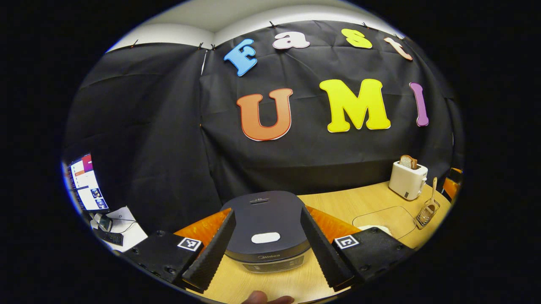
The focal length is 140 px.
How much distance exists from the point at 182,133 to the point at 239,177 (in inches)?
18.06

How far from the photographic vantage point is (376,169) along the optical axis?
0.528 m

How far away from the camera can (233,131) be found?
72.1 cm

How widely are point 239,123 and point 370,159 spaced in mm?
727

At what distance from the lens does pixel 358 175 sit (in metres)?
0.573

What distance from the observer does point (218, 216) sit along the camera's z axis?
124 mm

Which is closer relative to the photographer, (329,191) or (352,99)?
(352,99)

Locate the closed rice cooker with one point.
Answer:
(266, 230)

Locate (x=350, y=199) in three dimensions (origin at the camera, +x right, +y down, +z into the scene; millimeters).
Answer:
(372, 246, 508)

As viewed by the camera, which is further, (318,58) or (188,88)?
(188,88)

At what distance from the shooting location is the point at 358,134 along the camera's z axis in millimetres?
519

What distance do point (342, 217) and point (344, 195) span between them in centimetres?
19.0

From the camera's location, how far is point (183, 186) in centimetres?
65.1

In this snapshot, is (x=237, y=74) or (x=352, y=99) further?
(x=237, y=74)

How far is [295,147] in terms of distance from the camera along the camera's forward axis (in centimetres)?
63.0

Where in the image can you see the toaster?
[408, 179]

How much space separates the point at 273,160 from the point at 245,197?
0.332m

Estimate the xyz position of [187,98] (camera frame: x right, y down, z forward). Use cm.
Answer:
(-52.8, -40.3, 67.3)

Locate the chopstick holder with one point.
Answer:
[427,213]

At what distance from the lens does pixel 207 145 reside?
0.778 meters
